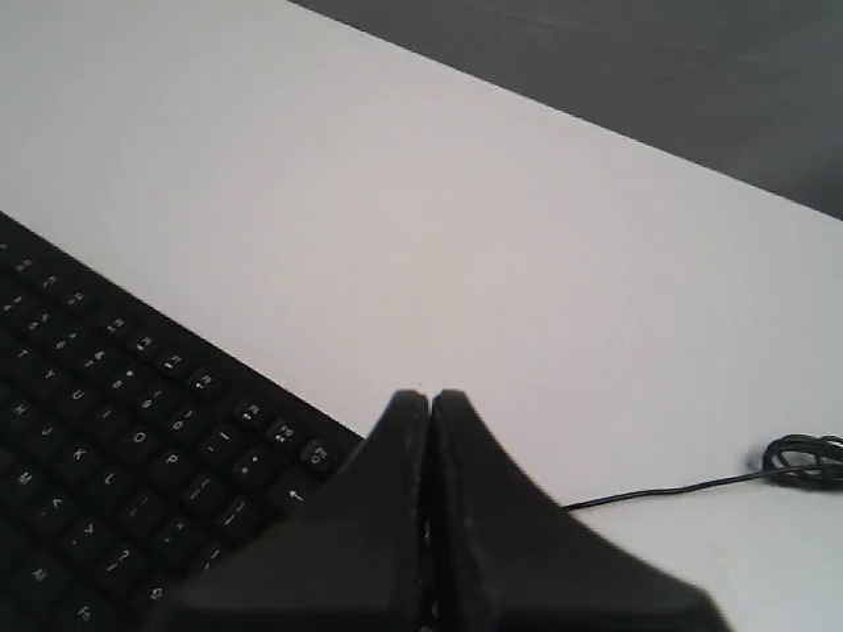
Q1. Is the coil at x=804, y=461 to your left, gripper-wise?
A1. no

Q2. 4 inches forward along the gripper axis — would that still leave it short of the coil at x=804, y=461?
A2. yes

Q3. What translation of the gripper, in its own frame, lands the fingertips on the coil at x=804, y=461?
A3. 7.9 inches to the right, 5.1 inches down and 7.4 inches forward

